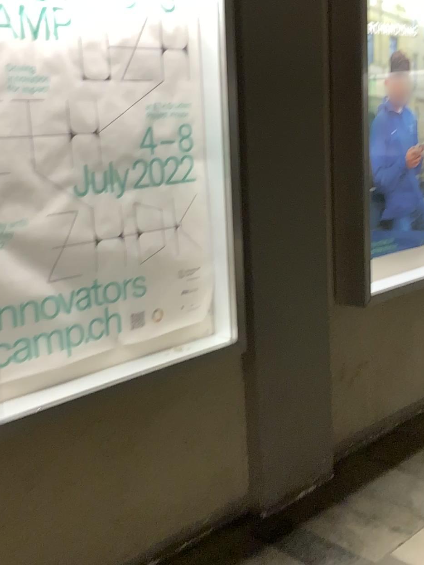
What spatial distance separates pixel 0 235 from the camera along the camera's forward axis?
2.06 meters

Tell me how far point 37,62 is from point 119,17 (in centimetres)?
33

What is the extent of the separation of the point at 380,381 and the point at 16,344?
6.59ft

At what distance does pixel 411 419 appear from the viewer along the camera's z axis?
3714 mm

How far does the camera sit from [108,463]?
2486 millimetres

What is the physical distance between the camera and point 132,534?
8.55 ft

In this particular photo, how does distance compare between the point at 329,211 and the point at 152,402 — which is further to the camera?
the point at 329,211

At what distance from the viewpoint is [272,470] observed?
117 inches

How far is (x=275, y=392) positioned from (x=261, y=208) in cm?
74

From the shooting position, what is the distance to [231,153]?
2.59 meters

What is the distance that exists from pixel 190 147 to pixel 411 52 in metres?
1.44

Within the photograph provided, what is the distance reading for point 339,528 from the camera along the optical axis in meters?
2.84

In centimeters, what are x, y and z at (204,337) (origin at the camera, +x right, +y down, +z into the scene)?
(-3, 20, 267)

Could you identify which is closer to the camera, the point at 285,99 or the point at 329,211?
the point at 285,99

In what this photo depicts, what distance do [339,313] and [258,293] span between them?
2.09ft

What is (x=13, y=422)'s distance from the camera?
2.14 metres

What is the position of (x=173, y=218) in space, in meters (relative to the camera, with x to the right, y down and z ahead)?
(-0.13, -0.22, 2.49)

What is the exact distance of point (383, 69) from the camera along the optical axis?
3195mm

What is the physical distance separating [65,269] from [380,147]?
167cm

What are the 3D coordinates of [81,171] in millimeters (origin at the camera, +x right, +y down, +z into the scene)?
(-401, -343, 2208)
